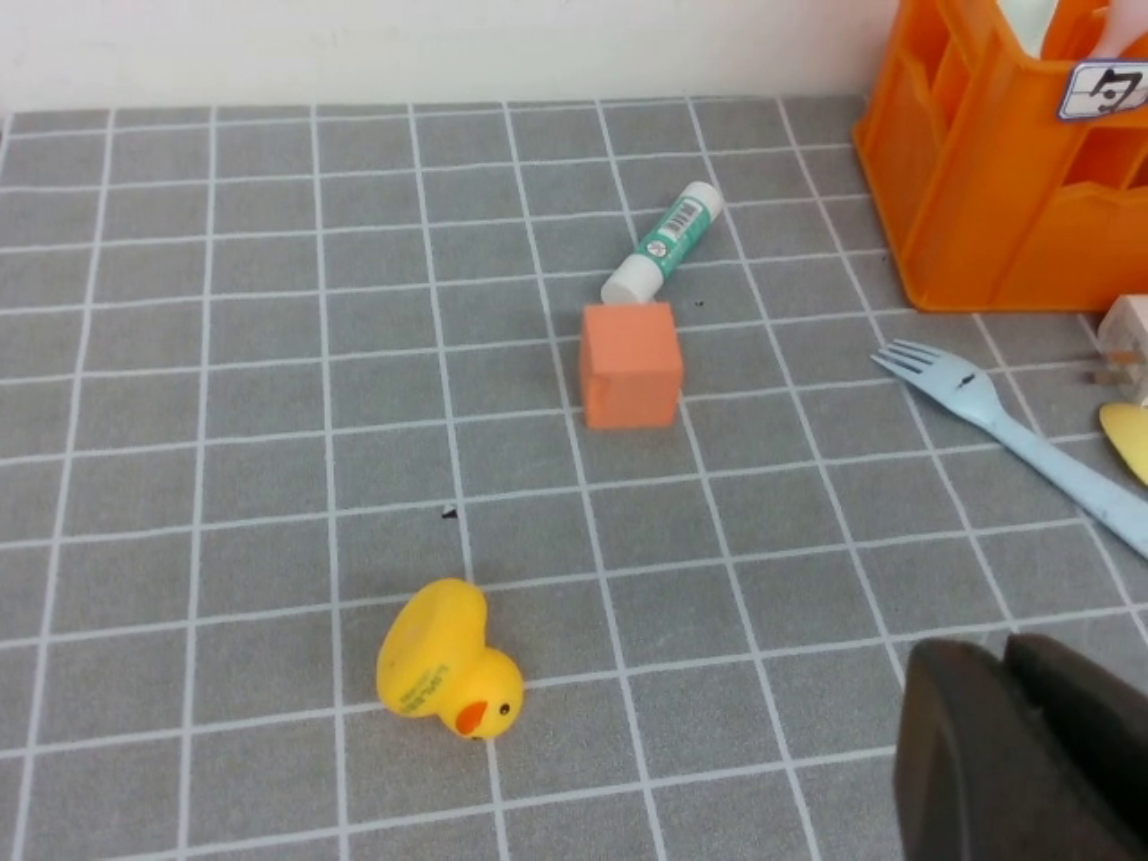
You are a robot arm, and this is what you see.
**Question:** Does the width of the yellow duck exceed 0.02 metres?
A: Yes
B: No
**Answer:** A

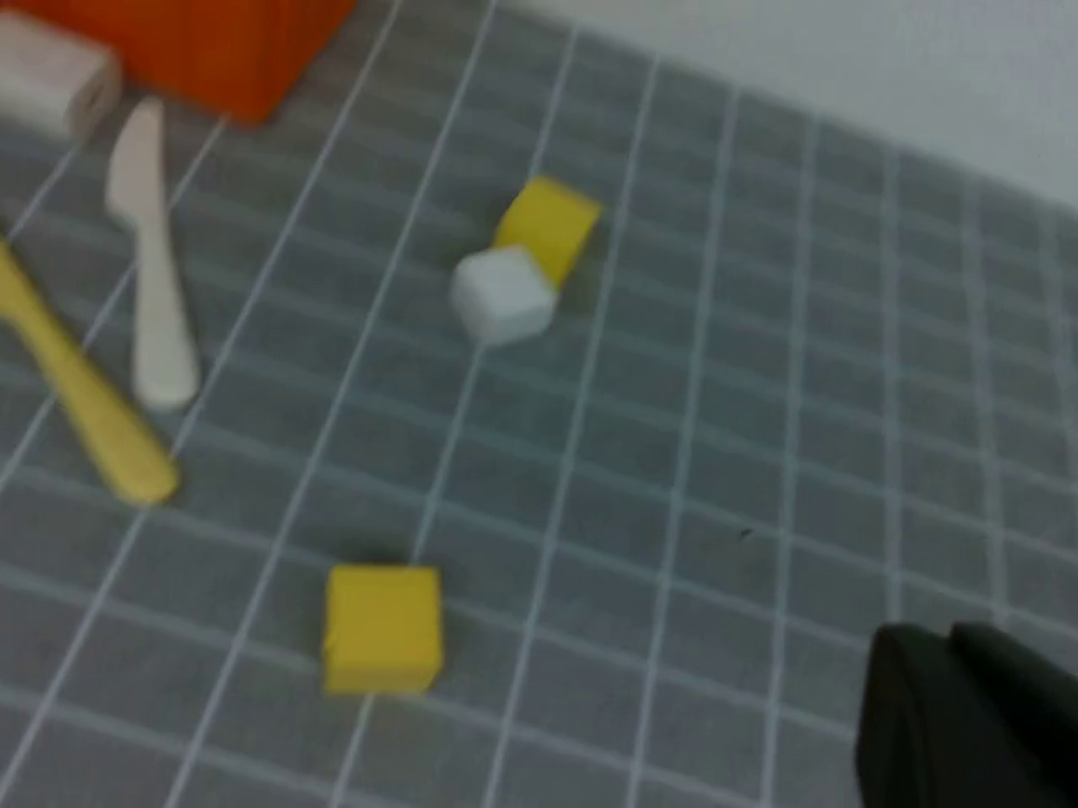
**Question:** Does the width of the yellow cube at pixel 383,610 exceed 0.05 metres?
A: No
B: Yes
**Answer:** A

